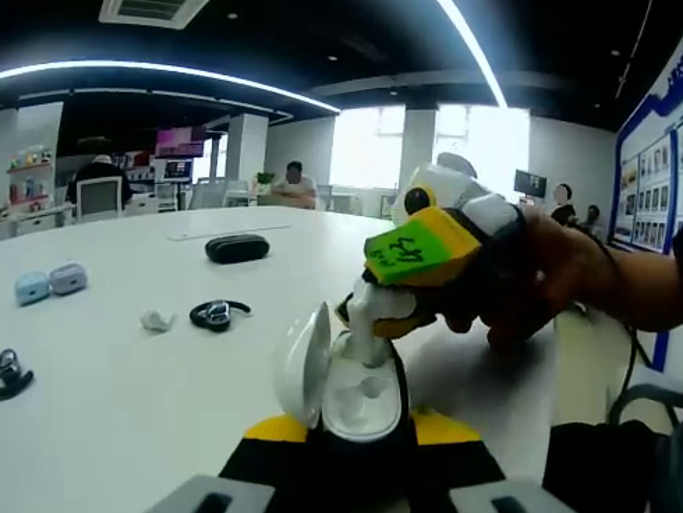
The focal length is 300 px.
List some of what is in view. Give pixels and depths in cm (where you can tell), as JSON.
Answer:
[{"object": "open white earbud case", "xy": [351, 392], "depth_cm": 8.8}, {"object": "black oval case", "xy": [236, 248], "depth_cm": 37.0}, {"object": "black ear-hook earbud", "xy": [218, 315], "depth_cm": 19.9}, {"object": "white table", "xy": [75, 423]}]

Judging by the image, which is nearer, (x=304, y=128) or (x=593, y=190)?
(x=593, y=190)

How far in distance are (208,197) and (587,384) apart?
10.494ft

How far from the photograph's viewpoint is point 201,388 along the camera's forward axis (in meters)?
0.131

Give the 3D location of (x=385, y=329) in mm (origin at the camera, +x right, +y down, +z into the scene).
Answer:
(15, 26, 101)

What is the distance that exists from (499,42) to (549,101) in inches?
66.34

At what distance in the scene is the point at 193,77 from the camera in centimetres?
358.3

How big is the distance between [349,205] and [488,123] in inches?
106.34

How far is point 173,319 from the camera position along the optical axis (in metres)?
0.198

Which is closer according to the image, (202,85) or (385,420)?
(385,420)

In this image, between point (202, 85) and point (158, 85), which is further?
point (202, 85)

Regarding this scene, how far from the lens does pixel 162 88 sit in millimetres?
3666

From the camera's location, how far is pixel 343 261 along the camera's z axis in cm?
40.8

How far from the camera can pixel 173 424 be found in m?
0.102

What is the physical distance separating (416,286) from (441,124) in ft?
16.550

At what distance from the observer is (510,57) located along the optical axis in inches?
96.38

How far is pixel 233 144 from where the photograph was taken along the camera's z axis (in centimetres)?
593.5

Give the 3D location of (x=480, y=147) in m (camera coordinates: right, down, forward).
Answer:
(2.122, -1.736, 4.002)
